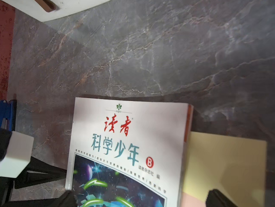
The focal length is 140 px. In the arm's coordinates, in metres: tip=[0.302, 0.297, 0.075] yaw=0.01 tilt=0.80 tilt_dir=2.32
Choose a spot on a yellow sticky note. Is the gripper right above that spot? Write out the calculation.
Yellow sticky note: at (226, 164)
Spot straight below the gripper: (174, 176)
Error right in the picture: about 0.045 m
Error up in the picture: about 0.016 m
Picture right, in the arm's axes = (cos(yaw), sin(yaw)) = (cos(0.01), sin(0.01)) = (1.000, 0.010)
Picture up, in the arm's axes = (-sin(yaw), cos(yaw)) = (-0.010, 1.000)
Move = error right * picture right + error up * picture up = 0.045 * (1.000, 0.010) + 0.016 * (-0.010, 1.000) = (0.045, 0.016) m
Target = tip + move = (0.302, 0.297) + (0.045, 0.016) = (0.347, 0.313) m
Length of the move = sqrt(0.045^2 + 0.016^2) = 0.048 m
Lined up (within 0.02 m)? 0.048 >= 0.02, so no
